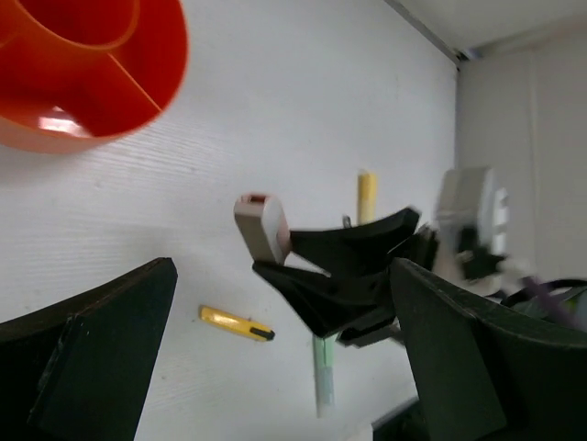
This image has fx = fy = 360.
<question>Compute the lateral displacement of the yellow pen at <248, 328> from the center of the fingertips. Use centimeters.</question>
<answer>left: 4.6</answer>
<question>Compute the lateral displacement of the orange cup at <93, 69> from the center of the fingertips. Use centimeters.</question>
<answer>left: 11.6</answer>
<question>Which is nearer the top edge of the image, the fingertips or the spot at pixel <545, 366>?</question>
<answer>the fingertips</answer>
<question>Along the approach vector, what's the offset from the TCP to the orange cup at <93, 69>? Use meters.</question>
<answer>0.127</answer>
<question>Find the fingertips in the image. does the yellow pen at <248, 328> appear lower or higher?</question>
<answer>lower</answer>
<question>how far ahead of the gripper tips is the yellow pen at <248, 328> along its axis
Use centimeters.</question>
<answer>7.8</answer>
